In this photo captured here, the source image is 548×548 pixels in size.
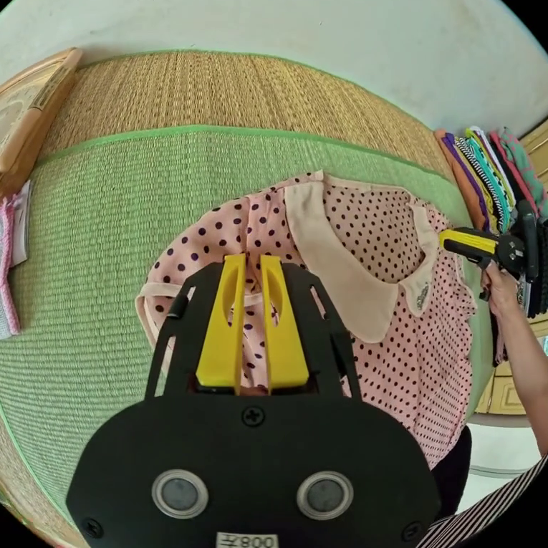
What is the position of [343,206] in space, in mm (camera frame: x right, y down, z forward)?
(108, -102, 290)

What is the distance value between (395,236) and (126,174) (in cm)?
43.0

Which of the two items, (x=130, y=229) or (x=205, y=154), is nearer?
(x=130, y=229)

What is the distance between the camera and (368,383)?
0.251 meters

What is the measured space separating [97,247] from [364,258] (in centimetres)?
35.6

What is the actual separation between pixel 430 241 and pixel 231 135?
451 mm

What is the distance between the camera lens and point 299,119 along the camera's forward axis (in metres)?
0.303

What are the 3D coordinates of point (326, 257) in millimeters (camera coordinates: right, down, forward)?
(67, -21, 254)

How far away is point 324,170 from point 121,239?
306mm

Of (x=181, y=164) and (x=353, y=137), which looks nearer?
(x=181, y=164)

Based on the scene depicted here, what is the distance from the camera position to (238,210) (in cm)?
21.4

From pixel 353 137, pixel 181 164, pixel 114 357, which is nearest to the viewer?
pixel 114 357

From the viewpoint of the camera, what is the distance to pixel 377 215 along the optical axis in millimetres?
320

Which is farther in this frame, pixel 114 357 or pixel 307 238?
pixel 307 238

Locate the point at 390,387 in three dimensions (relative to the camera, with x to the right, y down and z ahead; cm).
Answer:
(18.9, 18.1, 26.3)

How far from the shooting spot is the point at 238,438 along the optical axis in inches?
1.69

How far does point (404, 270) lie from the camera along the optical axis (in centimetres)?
31.9

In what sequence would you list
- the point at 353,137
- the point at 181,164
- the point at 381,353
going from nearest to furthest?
the point at 181,164, the point at 381,353, the point at 353,137

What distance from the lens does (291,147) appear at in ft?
0.921

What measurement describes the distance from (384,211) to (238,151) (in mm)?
274

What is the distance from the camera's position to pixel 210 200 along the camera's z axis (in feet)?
0.721

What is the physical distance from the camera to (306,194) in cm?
25.2

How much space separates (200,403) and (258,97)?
430 mm
